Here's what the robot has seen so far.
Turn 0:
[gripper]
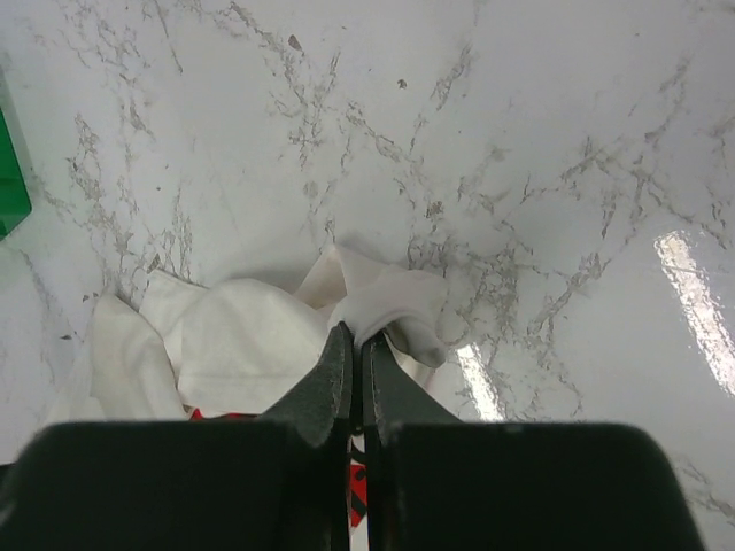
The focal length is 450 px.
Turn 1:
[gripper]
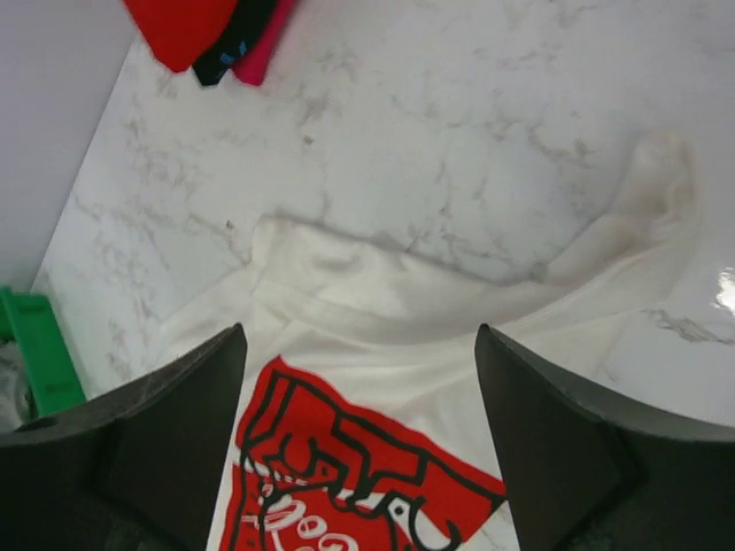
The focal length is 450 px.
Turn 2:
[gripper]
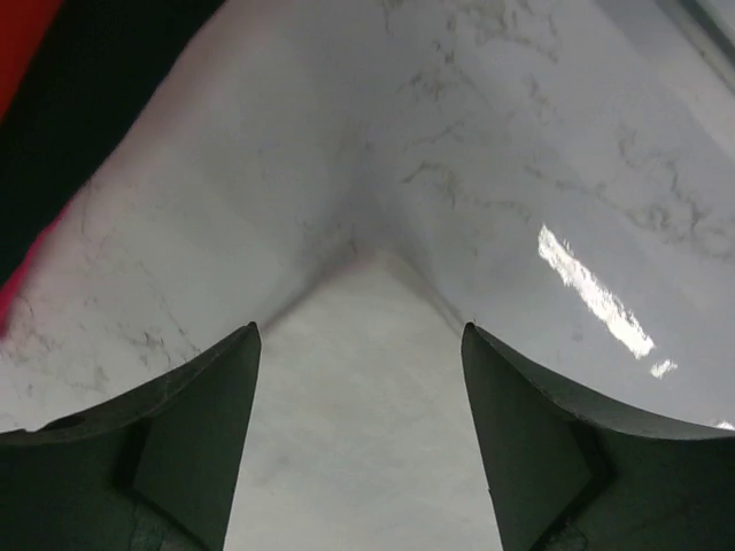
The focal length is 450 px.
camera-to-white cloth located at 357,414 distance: 19.3 centimeters
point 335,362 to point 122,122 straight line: 11.6 centimeters
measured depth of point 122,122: 12.2 centimeters
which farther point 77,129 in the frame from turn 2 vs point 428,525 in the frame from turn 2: point 428,525 in the frame from turn 2
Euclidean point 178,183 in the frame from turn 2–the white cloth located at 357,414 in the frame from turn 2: 12.1 centimeters
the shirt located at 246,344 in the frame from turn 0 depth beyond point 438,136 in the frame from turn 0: 4.8 centimeters
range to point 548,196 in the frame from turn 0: 25.2 centimeters
